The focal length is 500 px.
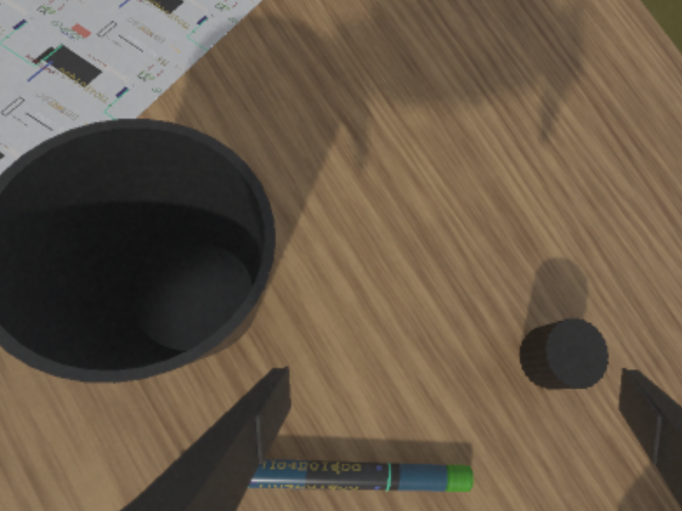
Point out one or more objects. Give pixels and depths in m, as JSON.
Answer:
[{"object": "cap", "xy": [564, 354], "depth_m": 0.203}, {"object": "pen", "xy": [361, 476], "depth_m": 0.207}, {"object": "cup", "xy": [119, 252], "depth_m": 0.209}]

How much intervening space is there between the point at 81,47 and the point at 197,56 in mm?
49

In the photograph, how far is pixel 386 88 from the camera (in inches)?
10.43

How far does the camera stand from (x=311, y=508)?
0.701 feet

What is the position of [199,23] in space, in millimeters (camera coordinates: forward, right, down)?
(267, -67, -116)

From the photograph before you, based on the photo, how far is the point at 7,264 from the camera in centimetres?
15.7

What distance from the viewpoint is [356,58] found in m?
0.268

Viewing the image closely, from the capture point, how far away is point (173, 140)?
6.37 inches

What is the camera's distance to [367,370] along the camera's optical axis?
8.97 inches

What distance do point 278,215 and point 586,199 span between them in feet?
0.537

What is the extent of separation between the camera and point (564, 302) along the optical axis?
0.787 ft

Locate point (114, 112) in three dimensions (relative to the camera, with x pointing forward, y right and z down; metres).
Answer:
(0.252, -0.098, -0.065)

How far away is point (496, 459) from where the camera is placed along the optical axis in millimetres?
220
